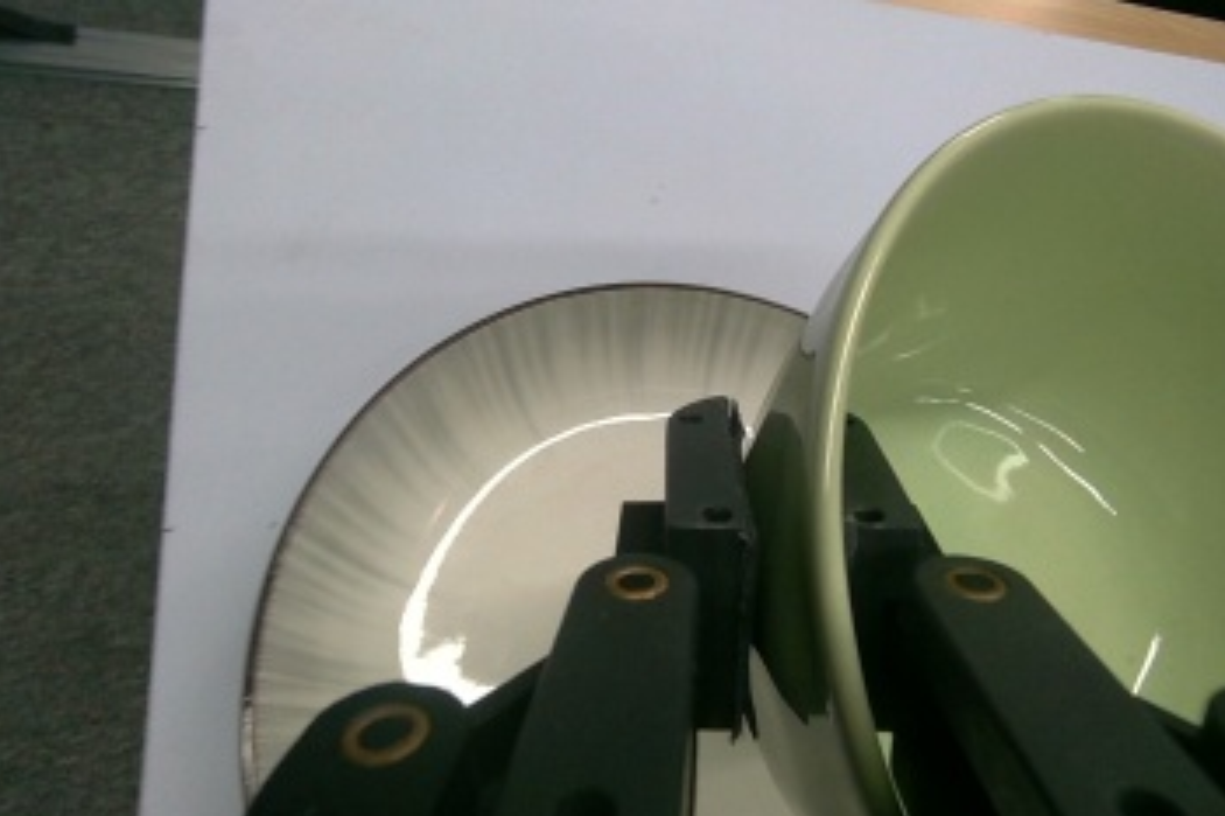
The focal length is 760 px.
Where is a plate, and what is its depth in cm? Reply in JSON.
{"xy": [453, 520], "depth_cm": 17.3}
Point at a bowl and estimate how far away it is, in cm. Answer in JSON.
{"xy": [1111, 337], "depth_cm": 16.0}
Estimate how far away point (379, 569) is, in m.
0.156
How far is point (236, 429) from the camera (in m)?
0.178
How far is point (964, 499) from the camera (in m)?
0.165
